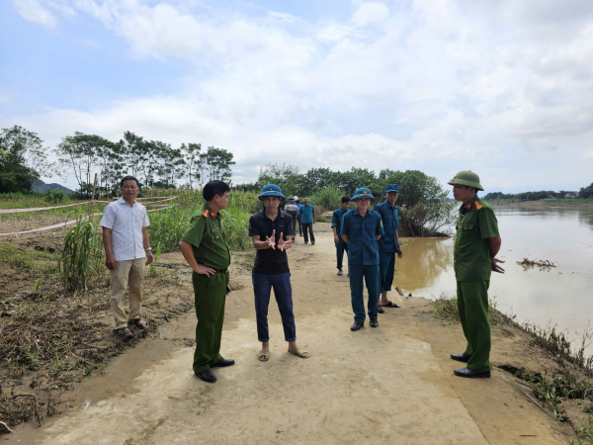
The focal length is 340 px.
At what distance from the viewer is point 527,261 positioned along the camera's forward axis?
11.4 meters

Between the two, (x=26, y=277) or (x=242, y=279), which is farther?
(x=242, y=279)

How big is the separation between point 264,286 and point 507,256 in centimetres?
1286

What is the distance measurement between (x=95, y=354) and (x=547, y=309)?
7.61 meters

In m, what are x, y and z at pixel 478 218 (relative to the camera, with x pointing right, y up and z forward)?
(1.70, 0.04, 3.19)

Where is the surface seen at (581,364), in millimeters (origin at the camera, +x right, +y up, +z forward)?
(3125, -1554, 3742)

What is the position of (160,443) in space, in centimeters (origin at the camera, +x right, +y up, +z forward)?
(-89, -145, 225)

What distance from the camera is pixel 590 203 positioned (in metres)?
54.1

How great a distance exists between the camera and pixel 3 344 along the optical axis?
10.6ft

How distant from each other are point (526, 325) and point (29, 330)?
614cm

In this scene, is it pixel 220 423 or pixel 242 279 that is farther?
pixel 242 279

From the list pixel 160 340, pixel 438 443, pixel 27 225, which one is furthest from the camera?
pixel 27 225

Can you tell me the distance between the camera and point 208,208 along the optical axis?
308 centimetres

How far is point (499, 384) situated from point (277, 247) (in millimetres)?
2370

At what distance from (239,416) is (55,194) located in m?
26.8

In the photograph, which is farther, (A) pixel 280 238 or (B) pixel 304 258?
(B) pixel 304 258

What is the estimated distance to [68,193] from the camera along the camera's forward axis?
117 ft

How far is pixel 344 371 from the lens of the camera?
128 inches

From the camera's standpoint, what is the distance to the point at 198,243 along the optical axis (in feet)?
9.61

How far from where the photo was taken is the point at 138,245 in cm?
393

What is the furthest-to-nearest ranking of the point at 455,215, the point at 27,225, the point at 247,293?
the point at 455,215 > the point at 27,225 > the point at 247,293

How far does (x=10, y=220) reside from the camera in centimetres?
1066

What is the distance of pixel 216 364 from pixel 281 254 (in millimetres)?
1238
